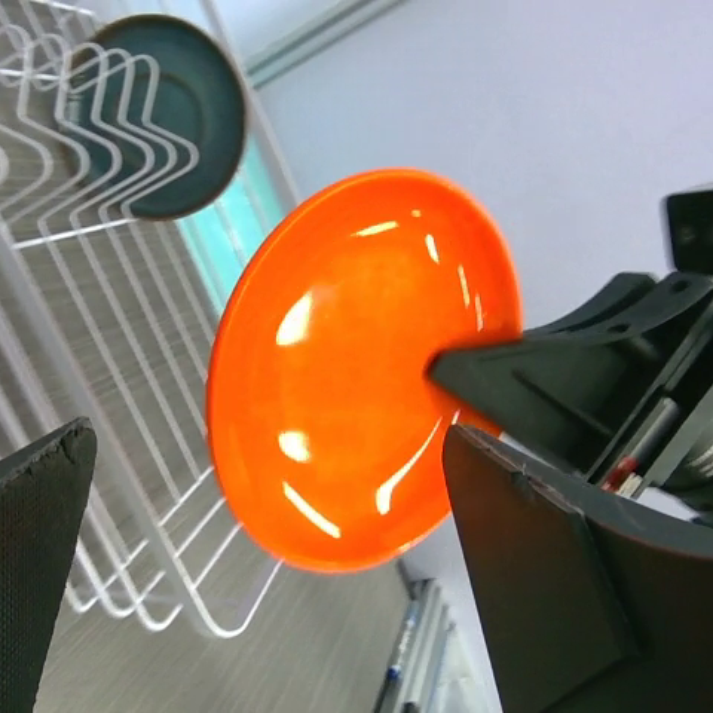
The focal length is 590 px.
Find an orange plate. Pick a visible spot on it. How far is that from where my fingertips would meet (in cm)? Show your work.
Where the fingertips would meet: at (273, 431), depth ≈ 14.9 cm
Orange plate: at (385, 271), depth ≈ 21.7 cm
Ahead = object depth - fingertip depth = 21.7 - 14.9 = 6.8 cm
Right of the fingertips ≈ 4.0 cm
Down from the fingertips ≈ -5.1 cm
Straight-line distance = √(ahead² + right² + down²) = √(6.8² + 4.0² + (-5.1)²) = 9.4 cm
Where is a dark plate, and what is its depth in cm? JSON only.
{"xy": [198, 103], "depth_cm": 41.7}
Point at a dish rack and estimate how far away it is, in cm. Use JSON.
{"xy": [6, 318], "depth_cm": 34.0}
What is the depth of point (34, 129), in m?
0.407
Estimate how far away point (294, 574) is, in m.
0.524
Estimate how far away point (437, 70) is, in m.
0.662
